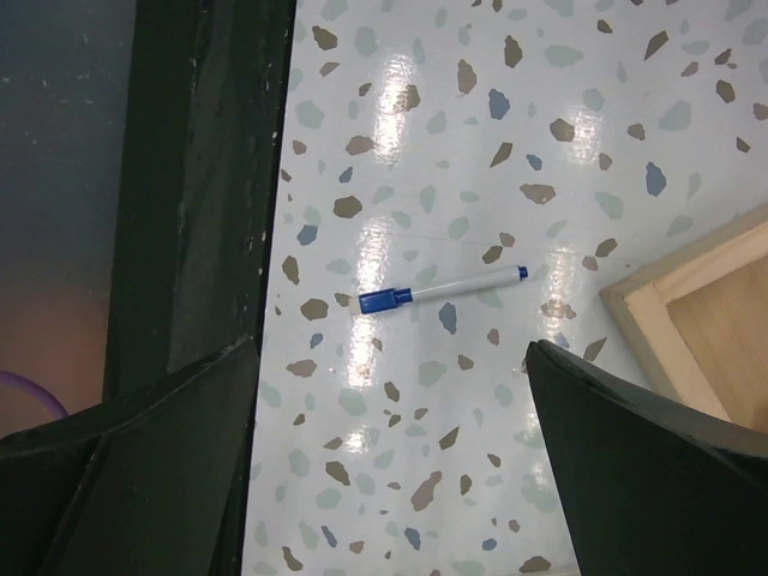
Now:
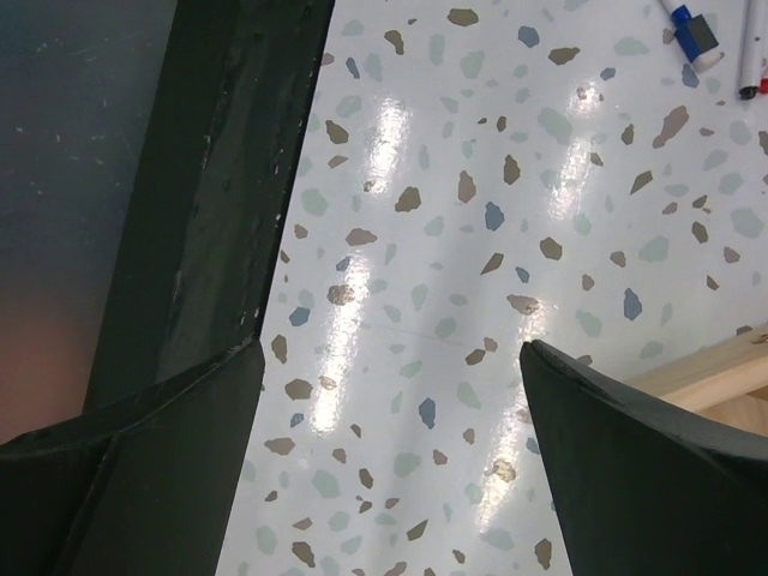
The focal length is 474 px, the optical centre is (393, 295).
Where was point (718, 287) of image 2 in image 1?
[749, 148]
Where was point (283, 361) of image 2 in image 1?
[296, 282]
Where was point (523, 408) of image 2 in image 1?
[547, 302]
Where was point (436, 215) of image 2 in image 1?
[437, 111]
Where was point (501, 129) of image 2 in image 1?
[497, 8]
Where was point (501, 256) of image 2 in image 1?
[509, 145]
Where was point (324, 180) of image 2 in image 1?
[317, 90]
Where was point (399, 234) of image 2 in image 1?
[400, 136]
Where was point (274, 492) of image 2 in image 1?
[301, 415]
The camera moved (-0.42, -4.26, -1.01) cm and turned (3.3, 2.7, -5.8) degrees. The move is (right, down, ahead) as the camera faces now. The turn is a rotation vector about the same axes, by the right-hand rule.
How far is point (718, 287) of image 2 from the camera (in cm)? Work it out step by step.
Match in image 1: (749, 148)
Lens distortion: small
With the camera's turn undone = (749, 148) rotated by (-3.3, -2.7, 5.8) degrees = (722, 215)
Parallax in y = 215 − 287 = -72 px
Pixels from centre = 215 − 295 = -80 px
Depth = (focal length × move down − pixels from centre × move ahead) / parallax = (474 × (-4.26) − (-80) × (-1.01)) / (-72) = (-2019.24 − 80.8) / (-72) = -2100.04 / (-72) = 29.2 cm
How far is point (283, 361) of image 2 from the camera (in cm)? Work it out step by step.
Match in image 1: (296, 282)
Lens distortion: small
With the camera's turn undone = (296, 282) rotated by (-3.3, -2.7, 5.8) degrees = (273, 298)
Parallax in y = 298 − 361 = -63 px
Pixels from centre = 298 − 295 = 3 px
Depth = (focal length × move down − pixels from centre × move ahead) / parallax = (474 × (-4.26) − 3 × (-1.01)) / (-63) = (-2019.24 − (-3.03)) / (-63) = -2016.21 / (-63) = 32.0 cm
